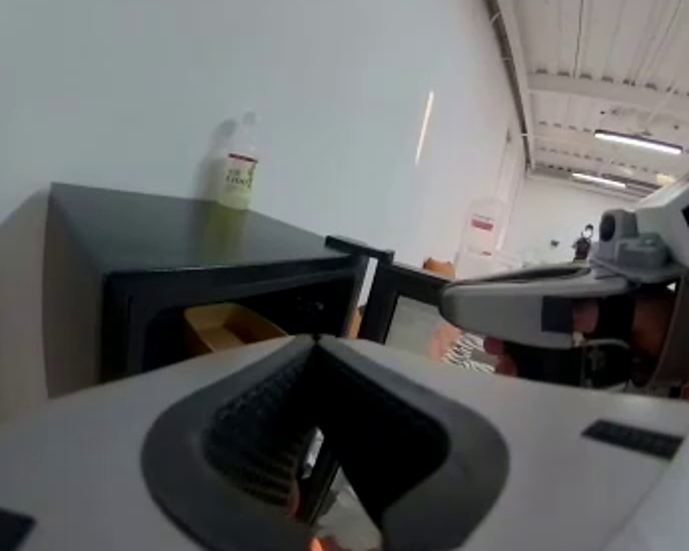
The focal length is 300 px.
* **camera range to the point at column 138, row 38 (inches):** 12
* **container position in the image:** column 228, row 326
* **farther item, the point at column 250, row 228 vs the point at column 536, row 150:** point at column 536, row 150
